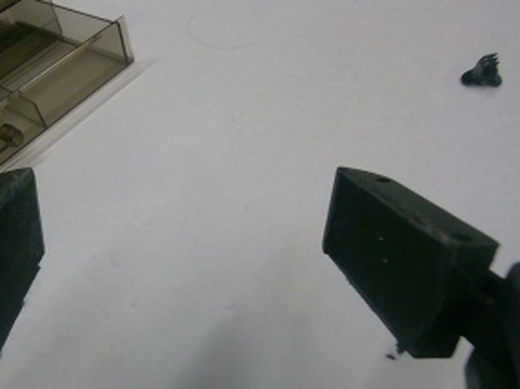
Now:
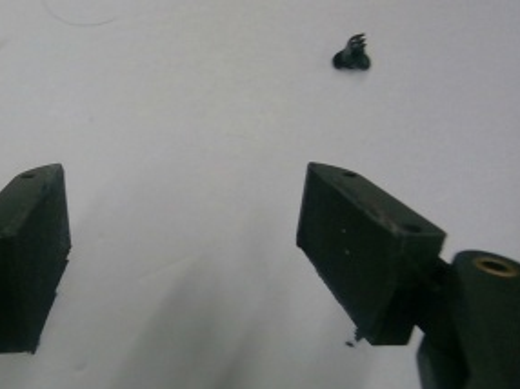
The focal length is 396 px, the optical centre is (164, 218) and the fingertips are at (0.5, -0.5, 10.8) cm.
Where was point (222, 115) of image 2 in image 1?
[350, 121]
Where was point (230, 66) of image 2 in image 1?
[357, 81]
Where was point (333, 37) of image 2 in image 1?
[461, 58]
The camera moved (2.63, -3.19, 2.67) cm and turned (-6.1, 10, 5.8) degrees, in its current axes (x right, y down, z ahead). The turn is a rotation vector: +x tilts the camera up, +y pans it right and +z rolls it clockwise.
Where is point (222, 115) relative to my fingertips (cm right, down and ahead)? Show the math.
Match in image 1: (350, 121)
Lens distortion: small
Corrected for the turn = (350, 121) rotated by (6.1, -10, -5.8) degrees = (264, 68)
Parallax in y = 68 - 115 = -47 px
Pixels from centre = 68 - 218 = -150 px
Depth = (focal length * move down - pixels from centre * move ahead) / parallax = (396 * (-3.19) - (-150) * 2.67) / (-47) = (-1263.24 - (-400.5)) / (-47) = -862.74 / (-47) = 18.4 cm
Right of the camera = (x - centre x) * depth / focal length = (222 - 164) * 18.4 / 396 = 2.7 cm
Down from the camera = (y - centre y) * depth / focal length = (115 - 218) * 18.4 / 396 = -4.8 cm
From the fingertips = (right, down, depth) - fingertips = (2.7, -4.8, 18.4) - (0.5, -0.5, 10.8) = (2.2, -4.3, 7.6) cm
Between the fingers? no
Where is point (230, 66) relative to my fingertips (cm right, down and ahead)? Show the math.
Match in image 1: (357, 81)
Lens distortion: small
Corrected for the turn = (357, 81) rotated by (6.1, -10, -5.8) degrees = (268, 27)
Parallax in y = 27 - 66 = -39 px
Pixels from centre = 27 - 218 = -191 px
Depth = (focal length * move down - pixels from centre * move ahead) / parallax = (396 * (-3.19) - (-191) * 2.67) / (-39) = (-1263.24 - (-509.97)) / (-39) = -753.27 / (-39) = 19.3 cm
Right of the camera = (x - centre x) * depth / focal length = (230 - 164) * 19.3 / 396 = 3.2 cm
Down from the camera = (y - centre y) * depth / focal length = (66 - 218) * 19.3 / 396 = -7.4 cm
From the fingertips = (right, down, depth) - fingertips = (3.2, -7.4, 19.3) - (0.5, -0.5, 10.8) = (2.7, -6.9, 8.5) cm
Between the fingers? no
